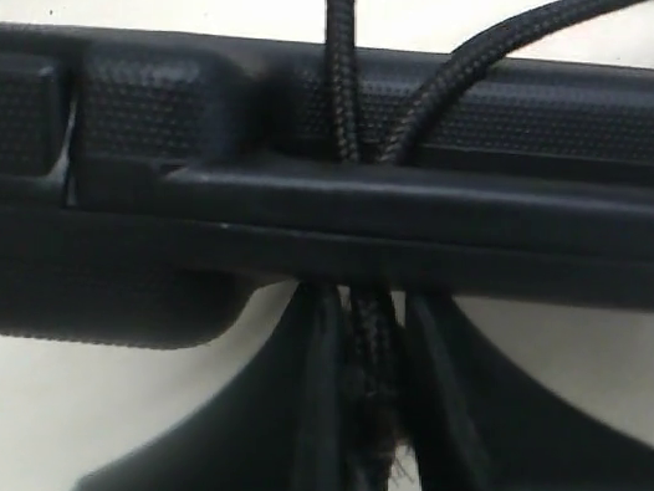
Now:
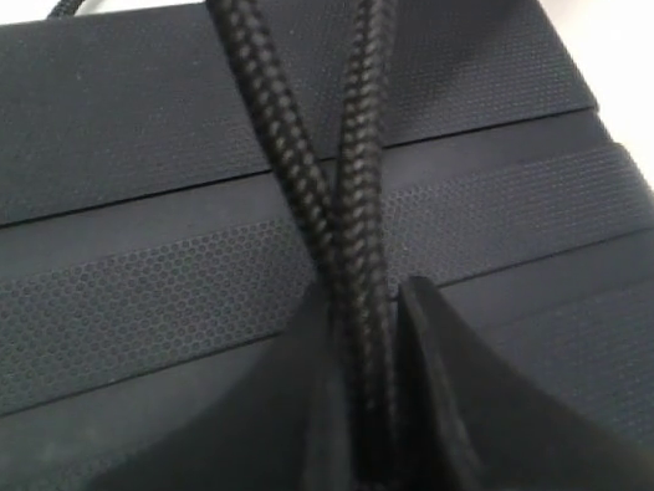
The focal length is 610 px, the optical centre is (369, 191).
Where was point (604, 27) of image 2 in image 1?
out of view
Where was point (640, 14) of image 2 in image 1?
out of view
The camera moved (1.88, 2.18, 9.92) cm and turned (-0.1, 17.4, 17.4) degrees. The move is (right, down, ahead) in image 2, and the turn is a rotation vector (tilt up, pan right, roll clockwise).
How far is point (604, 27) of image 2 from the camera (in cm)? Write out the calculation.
Match in image 1: out of view, so can't triangulate
Depth by eye ≈ 26.4 cm
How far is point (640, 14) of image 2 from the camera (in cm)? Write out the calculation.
Match in image 1: out of view, so can't triangulate
Depth by eye ≈ 27.1 cm
